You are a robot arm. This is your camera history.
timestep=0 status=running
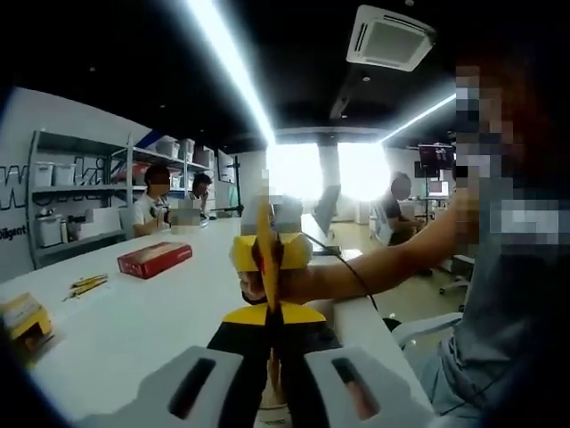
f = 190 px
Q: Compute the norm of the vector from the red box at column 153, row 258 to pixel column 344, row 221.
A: The direct distance between the red box at column 153, row 258 and pixel column 344, row 221 works out to 491 centimetres.
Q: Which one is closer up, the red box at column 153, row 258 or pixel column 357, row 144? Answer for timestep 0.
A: Depth-wise, of the red box at column 153, row 258 and pixel column 357, row 144, the nearer is the red box at column 153, row 258.
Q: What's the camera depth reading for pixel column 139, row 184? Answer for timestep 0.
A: The distance between the lens and pixel column 139, row 184 is 231 centimetres.
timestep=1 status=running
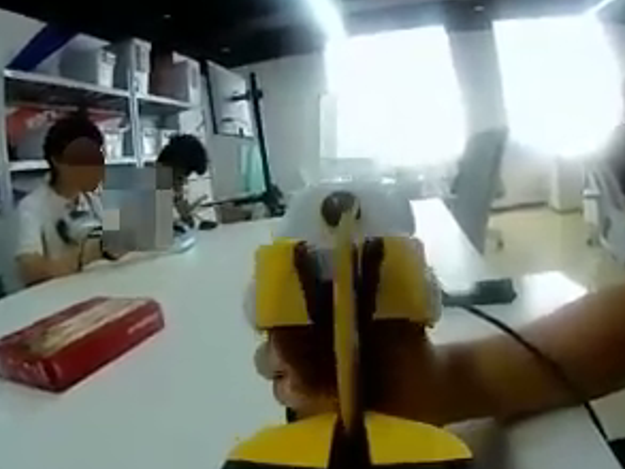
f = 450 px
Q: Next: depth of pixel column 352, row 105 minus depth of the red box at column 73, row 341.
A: Along the optical axis, pixel column 352, row 105 is offset behind the red box at column 73, row 341 by 428 centimetres.
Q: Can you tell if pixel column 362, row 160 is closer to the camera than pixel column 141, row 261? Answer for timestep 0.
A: no
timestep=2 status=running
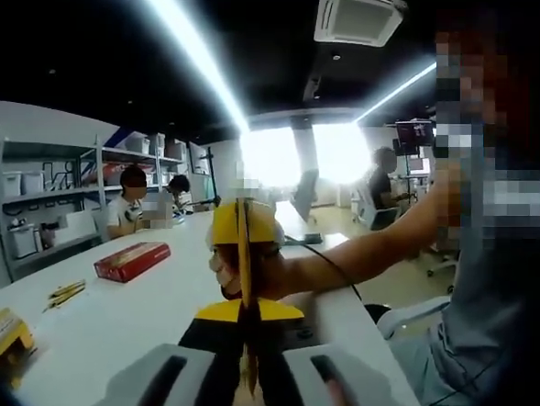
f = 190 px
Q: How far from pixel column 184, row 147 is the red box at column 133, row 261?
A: In the real scene, the red box at column 133, row 261 and pixel column 184, row 147 are separated by 472 centimetres, point to point.
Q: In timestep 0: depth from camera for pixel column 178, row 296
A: Relative to the camera, pixel column 178, row 296 sits at a depth of 34 centimetres.
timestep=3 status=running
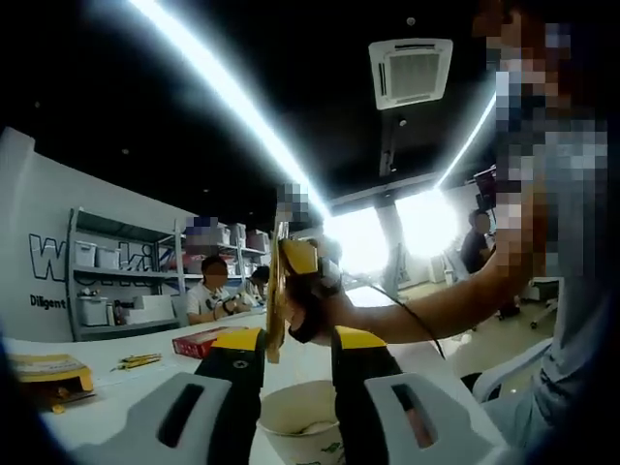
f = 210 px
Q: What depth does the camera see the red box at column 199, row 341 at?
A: The z-distance from the camera to the red box at column 199, row 341 is 47 centimetres.
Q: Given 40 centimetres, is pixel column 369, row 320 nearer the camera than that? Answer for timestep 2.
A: yes
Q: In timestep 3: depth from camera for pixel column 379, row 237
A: The distance from the camera to pixel column 379, row 237 is 470 centimetres.
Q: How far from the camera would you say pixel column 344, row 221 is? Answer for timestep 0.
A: Measured from the camera, pixel column 344, row 221 is 490 centimetres away.
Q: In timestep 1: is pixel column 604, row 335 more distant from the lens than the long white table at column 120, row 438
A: no
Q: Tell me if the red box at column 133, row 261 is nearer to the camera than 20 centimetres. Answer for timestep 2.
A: no
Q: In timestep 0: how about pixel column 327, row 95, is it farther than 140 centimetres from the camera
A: yes
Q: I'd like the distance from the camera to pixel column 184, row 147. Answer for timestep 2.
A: The range from the camera to pixel column 184, row 147 is 449 centimetres.
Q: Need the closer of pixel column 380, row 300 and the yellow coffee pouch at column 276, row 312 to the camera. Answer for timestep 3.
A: Between the yellow coffee pouch at column 276, row 312 and pixel column 380, row 300, the nearer to the camera turns out to be the yellow coffee pouch at column 276, row 312.
